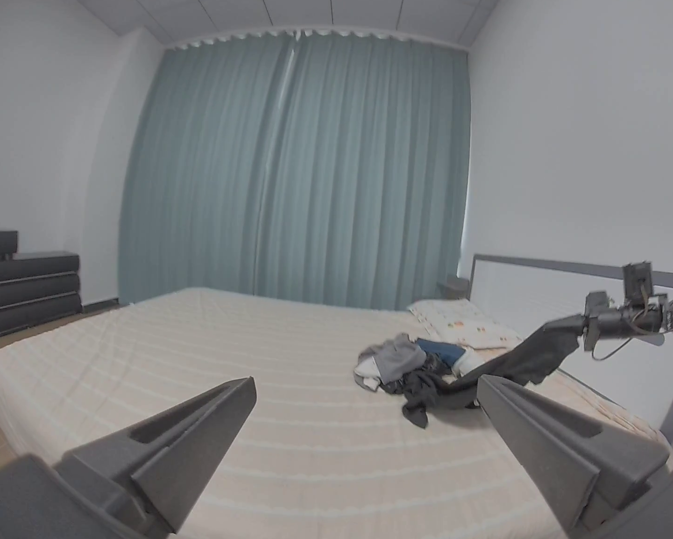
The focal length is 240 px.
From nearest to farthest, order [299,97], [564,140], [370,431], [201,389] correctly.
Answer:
[370,431], [201,389], [564,140], [299,97]

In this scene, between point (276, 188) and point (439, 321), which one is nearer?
point (439, 321)

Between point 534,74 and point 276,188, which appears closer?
point 534,74

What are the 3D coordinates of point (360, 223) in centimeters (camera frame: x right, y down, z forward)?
(18.8, -36.8, 191.7)

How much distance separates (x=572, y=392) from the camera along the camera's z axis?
21.49 inches

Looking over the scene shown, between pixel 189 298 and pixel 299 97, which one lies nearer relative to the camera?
pixel 189 298

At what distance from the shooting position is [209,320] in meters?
1.104

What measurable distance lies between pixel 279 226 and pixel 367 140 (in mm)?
1017

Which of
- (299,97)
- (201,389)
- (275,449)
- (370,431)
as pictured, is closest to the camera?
(275,449)

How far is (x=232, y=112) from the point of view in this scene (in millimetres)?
1901

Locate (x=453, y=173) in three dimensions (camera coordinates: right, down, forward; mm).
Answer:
(978, -817, 1820)

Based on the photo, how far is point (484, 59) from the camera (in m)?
1.384

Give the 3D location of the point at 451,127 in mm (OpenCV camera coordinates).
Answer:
(979, -1243, 1772)

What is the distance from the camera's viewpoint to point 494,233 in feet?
4.410

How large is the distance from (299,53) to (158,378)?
8.640 ft

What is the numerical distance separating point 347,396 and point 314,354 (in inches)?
10.86

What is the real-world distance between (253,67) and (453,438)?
9.548 feet

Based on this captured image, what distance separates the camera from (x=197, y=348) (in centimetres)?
81.3

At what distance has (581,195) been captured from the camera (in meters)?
0.641

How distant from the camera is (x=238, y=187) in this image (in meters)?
1.959

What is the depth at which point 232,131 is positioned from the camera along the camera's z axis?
191.7 centimetres

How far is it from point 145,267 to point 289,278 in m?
1.543

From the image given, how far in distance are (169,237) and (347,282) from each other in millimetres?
1717
